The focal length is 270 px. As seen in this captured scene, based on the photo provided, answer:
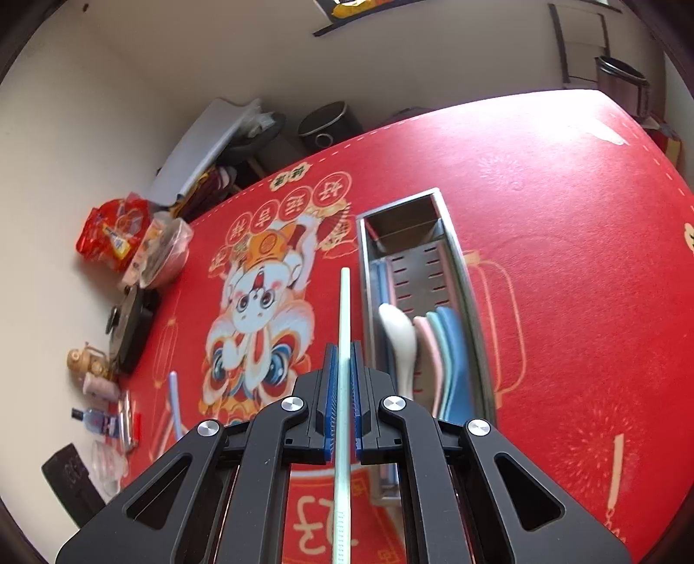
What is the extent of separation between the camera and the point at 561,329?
6.87 inches

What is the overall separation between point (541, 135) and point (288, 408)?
44.1cm

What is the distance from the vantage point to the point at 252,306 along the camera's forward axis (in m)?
0.38

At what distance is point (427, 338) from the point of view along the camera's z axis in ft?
0.72

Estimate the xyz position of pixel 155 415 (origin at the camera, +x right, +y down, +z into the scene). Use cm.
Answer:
(-37.6, 25.6, 39.8)

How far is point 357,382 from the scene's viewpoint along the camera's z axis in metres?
0.09

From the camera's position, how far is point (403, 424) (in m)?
0.07

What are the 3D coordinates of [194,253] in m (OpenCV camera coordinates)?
(-0.356, -0.086, 0.578)

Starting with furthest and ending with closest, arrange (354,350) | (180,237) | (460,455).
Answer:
(180,237) > (354,350) > (460,455)

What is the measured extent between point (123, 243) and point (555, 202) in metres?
0.98

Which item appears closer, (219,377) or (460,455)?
(460,455)

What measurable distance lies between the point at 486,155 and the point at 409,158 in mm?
118

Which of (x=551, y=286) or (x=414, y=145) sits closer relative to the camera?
(x=551, y=286)

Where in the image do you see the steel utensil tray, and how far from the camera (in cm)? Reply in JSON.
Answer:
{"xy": [446, 226], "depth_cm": 23.3}

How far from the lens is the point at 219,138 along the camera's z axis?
0.84 meters

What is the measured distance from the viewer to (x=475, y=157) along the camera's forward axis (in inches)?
11.90

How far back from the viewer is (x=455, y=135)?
0.34 meters

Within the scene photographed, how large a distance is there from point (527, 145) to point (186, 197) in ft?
3.06
